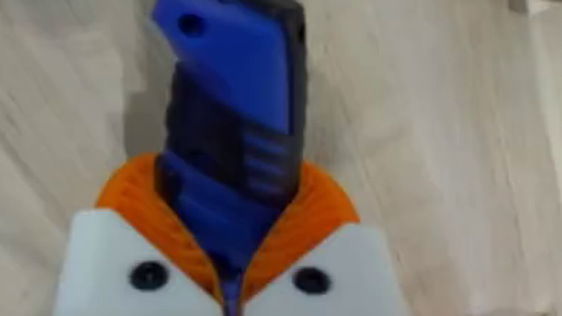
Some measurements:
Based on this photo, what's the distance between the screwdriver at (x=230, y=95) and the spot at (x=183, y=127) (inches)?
Estimated: 0.8 inches.
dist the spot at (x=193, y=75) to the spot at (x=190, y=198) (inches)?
Roughly 1.6 inches in a straight line.
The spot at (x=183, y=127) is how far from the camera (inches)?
I'd say 6.6 inches.
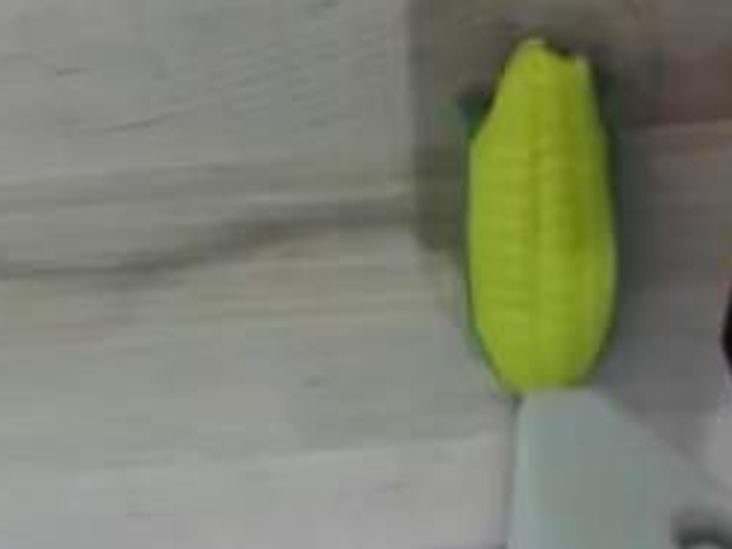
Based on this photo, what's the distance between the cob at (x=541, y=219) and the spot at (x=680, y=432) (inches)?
Estimated: 3.7 inches.
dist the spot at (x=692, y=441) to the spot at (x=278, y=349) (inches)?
Roughly 4.4 inches in a straight line.
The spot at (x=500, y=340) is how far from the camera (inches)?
I'd say 9.2 inches.
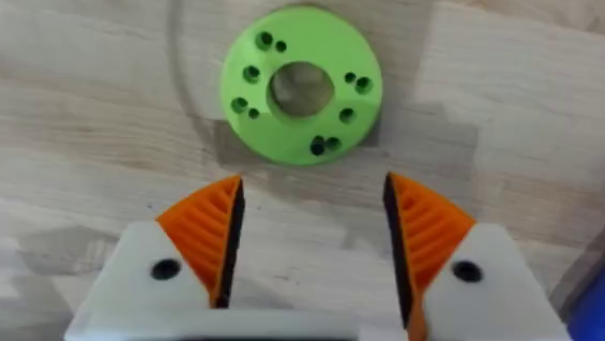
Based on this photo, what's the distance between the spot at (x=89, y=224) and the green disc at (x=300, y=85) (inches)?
Estimated: 7.3 inches.
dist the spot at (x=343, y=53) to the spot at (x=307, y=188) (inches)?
Roughly 3.8 inches in a straight line.
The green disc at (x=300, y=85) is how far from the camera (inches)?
I'd say 9.0 inches.
